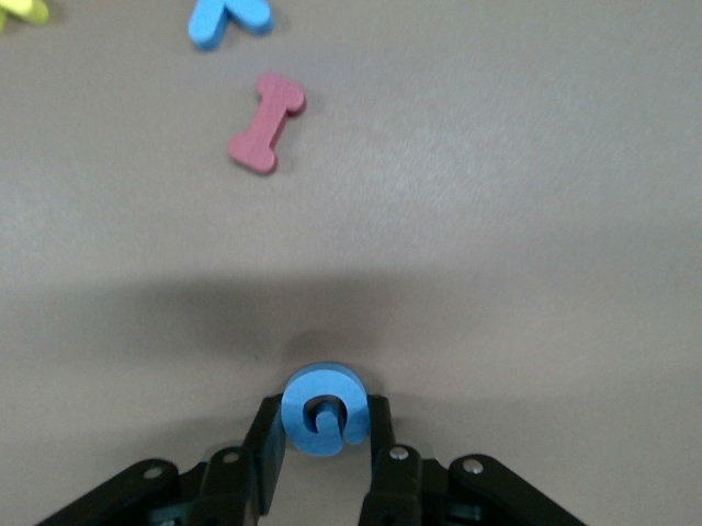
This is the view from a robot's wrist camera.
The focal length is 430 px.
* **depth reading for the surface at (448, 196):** 6 inches
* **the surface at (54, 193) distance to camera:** 6 inches
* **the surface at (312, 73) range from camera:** 6 inches
